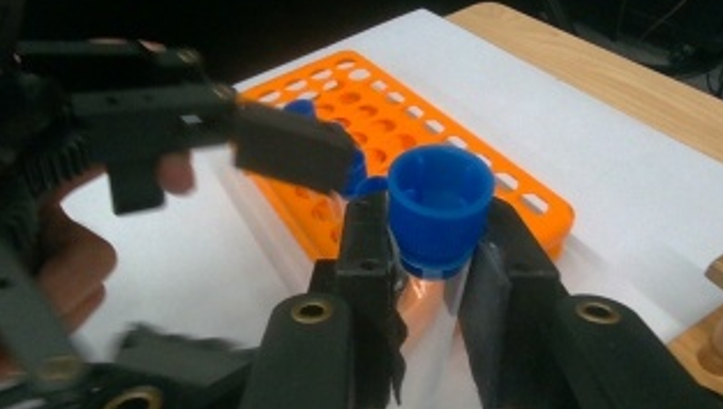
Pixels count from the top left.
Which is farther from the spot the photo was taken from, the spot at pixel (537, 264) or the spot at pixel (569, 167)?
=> the spot at pixel (569, 167)
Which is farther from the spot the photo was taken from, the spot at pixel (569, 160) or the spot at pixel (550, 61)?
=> the spot at pixel (550, 61)
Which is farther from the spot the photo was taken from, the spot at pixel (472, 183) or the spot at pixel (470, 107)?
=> the spot at pixel (470, 107)
